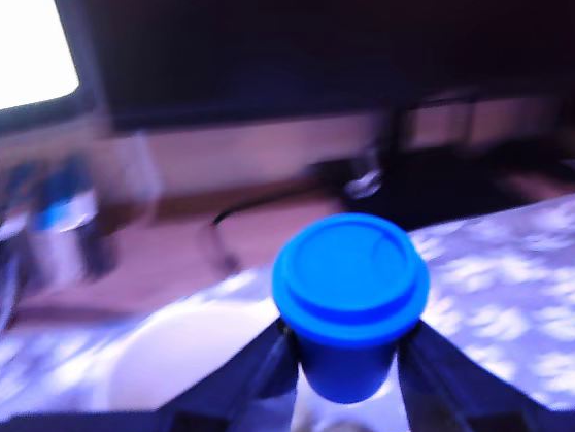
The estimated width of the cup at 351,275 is 3.3cm.
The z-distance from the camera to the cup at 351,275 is 10.2cm.
